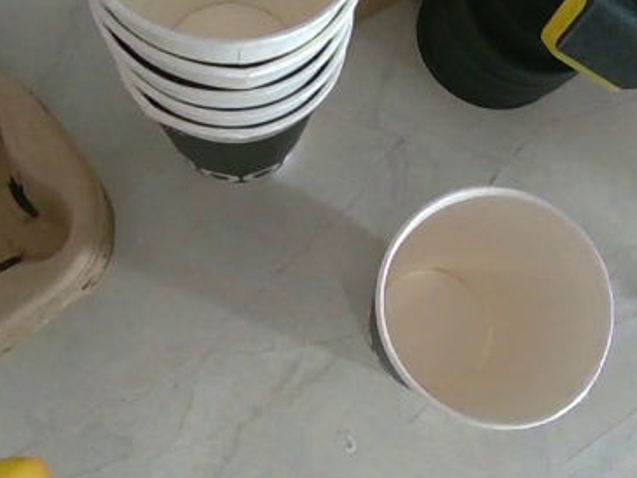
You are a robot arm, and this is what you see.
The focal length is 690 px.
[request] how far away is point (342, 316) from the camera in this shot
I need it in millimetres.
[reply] 348 millimetres
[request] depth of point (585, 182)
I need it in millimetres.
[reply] 376 millimetres
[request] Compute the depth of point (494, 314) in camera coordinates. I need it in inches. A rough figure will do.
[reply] 14 inches
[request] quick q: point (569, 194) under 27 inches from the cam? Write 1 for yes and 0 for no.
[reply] 1
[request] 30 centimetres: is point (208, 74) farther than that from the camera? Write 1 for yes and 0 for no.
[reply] 0
